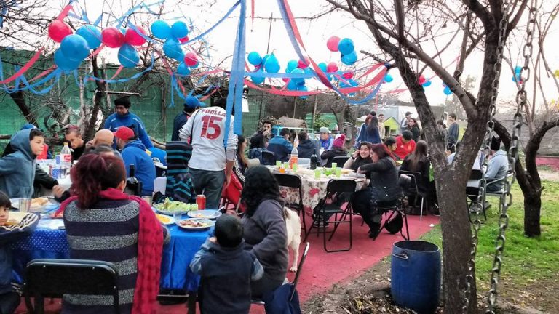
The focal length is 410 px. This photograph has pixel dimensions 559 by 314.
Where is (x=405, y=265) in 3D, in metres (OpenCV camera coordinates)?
(1.07, 0.92, 3.49)

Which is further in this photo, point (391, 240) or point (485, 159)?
point (391, 240)

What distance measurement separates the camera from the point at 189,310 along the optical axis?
2729 millimetres

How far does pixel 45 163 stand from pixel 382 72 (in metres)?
4.15

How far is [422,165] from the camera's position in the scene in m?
7.10

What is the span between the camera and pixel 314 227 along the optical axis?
6359mm

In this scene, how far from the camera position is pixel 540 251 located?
5.54 m

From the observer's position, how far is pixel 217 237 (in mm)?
2326

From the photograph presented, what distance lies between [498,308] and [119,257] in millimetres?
3238

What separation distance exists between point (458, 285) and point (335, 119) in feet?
67.4

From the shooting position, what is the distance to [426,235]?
6188 millimetres

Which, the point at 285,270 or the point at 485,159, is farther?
the point at 285,270

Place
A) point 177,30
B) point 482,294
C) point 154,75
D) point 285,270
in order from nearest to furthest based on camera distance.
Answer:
point 285,270 → point 482,294 → point 177,30 → point 154,75

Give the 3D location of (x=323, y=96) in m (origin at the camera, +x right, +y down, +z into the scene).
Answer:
(2.31, -3.19, 21.56)

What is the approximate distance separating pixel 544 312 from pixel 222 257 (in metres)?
3.08

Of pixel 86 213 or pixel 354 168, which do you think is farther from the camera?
pixel 354 168

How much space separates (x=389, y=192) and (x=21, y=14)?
592 centimetres

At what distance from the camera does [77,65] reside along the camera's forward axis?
493 centimetres

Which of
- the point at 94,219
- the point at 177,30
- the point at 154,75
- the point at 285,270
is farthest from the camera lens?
the point at 154,75

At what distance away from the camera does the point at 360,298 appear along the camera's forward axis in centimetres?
370

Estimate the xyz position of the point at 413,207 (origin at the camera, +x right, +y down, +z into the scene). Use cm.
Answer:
(250, 94, 767)

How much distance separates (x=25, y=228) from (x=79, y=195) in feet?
2.36

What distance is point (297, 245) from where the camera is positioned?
370 cm
